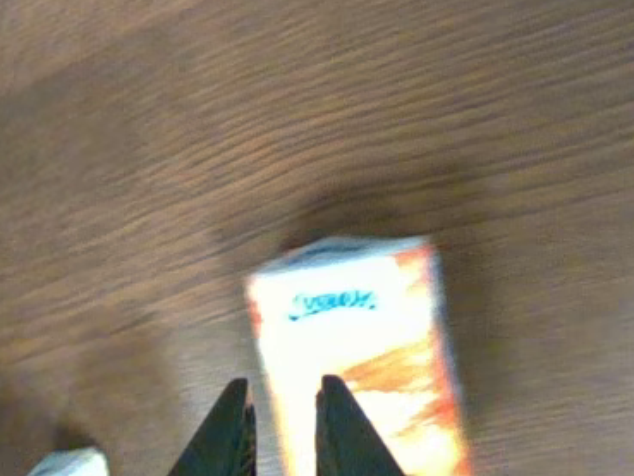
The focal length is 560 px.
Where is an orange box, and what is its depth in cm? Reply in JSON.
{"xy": [344, 299], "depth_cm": 15.6}
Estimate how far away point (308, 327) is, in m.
0.160
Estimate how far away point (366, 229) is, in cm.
18.3
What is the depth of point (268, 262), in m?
0.192
